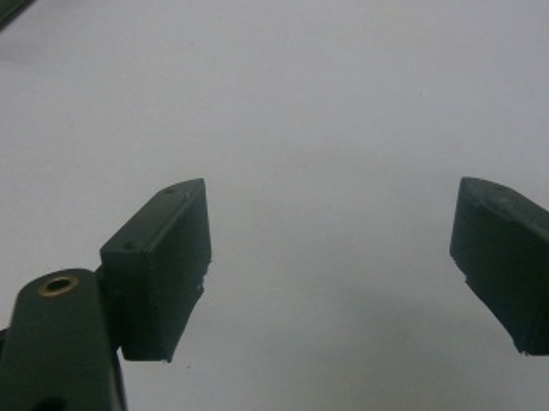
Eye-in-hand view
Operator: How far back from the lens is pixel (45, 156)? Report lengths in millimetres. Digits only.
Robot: 189
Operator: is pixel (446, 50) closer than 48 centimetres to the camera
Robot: Yes
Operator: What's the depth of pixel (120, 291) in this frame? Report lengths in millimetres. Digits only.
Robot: 72
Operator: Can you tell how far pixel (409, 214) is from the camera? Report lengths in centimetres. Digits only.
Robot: 15.1
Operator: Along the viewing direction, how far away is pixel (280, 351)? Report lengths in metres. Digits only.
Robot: 0.128
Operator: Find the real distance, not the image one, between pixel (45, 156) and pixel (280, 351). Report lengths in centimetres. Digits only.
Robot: 14.8
